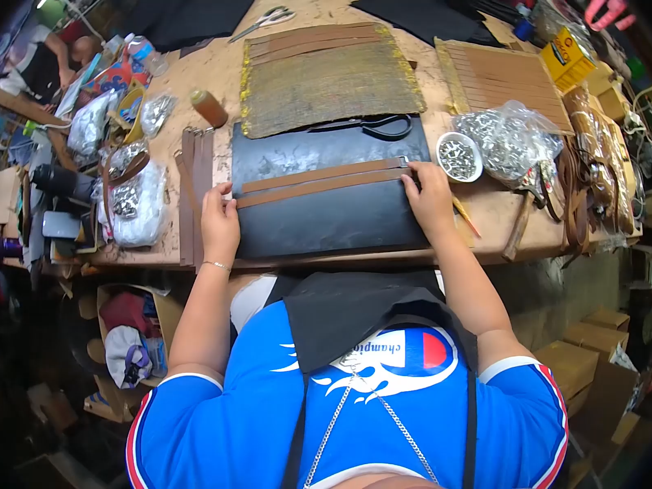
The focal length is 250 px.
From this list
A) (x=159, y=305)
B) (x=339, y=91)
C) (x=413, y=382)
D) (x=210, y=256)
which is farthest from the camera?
(x=159, y=305)

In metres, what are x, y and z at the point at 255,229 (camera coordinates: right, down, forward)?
(-0.134, -0.028, 0.467)

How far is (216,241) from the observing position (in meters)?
0.384

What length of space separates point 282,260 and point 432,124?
440 millimetres

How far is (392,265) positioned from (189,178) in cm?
47.8

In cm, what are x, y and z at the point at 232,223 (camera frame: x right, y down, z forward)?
(-15.9, -3.5, 40.5)

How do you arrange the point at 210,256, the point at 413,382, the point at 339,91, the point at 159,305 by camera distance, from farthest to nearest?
the point at 159,305 → the point at 339,91 → the point at 210,256 → the point at 413,382

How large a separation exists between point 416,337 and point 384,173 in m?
0.316

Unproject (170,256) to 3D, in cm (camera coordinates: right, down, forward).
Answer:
(-35.0, 2.9, 48.9)

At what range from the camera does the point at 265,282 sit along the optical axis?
19.96 inches

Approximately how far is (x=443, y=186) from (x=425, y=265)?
0.171 meters

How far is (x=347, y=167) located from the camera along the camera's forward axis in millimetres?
458

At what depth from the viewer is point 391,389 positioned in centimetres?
19.9

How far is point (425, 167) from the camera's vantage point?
0.391m

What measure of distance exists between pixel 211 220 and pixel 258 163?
6.08 inches

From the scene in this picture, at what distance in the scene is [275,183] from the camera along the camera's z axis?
46.5 centimetres

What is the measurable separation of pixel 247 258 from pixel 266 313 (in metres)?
0.210

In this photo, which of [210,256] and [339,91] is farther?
[339,91]

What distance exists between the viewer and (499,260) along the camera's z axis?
18.02 inches

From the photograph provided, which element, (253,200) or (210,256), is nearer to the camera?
(210,256)

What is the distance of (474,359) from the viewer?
212 mm

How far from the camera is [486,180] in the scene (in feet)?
1.552

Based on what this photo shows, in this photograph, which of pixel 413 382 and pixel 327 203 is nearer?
pixel 413 382
